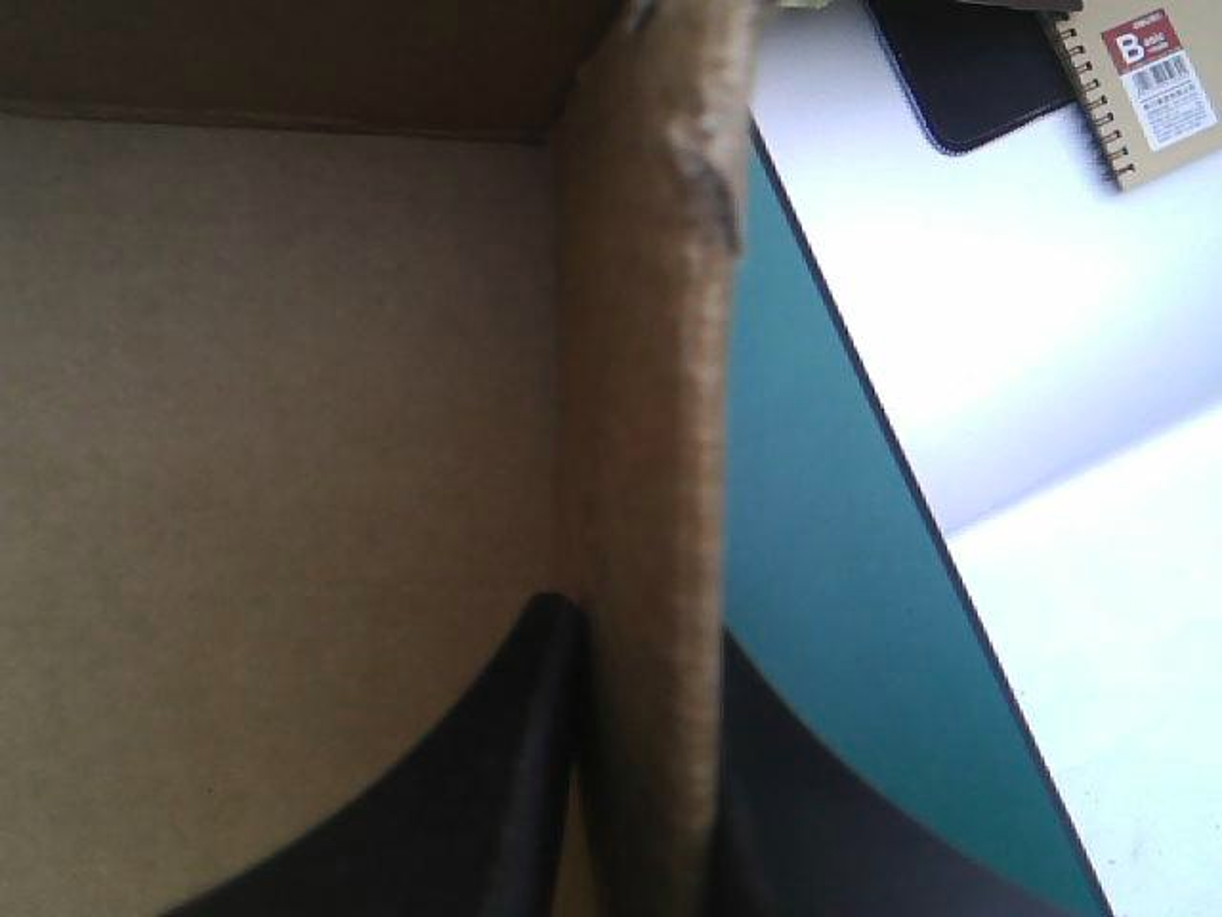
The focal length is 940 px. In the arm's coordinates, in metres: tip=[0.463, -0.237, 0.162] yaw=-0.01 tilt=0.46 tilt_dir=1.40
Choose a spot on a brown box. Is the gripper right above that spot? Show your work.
Brown box: at (350, 390)
Spot straight below the gripper: (563, 563)
Gap right in the image ≈ -0.040 m
Gap up in the image ≈ 0.037 m
Image right, in the arm's axes = (cos(yaw), sin(yaw)) = (cos(-0.01), sin(-0.01)) = (1.000, -0.010)
Image up, in the arm's axes = (-sin(yaw), cos(yaw)) = (0.010, 1.000)
Move = gap right × image right + gap up × image up = -0.040 × (1.000, -0.010) + 0.037 × (0.010, 1.000) = (-0.040, 0.037) m
New position = tip + move = (0.463, -0.237) + (-0.040, 0.037) = (0.423, -0.200) m
Distance to move = √((-0.040)² + 0.037²) = 0.054 m
Lined up (within 0.02 m)? 0.054 ≥ 0.02, so no
